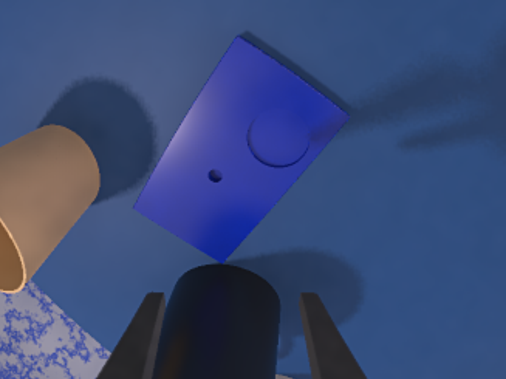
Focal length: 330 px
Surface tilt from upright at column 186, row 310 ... 0 deg
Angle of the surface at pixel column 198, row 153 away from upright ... 90 deg
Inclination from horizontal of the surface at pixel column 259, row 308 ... 90 deg
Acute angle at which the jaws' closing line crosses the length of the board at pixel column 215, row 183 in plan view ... 57 deg
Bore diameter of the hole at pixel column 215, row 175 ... 0.3 in
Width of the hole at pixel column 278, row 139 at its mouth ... 1.3 in
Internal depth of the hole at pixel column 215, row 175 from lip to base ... 0.2 in
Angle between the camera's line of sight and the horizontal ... 62 deg
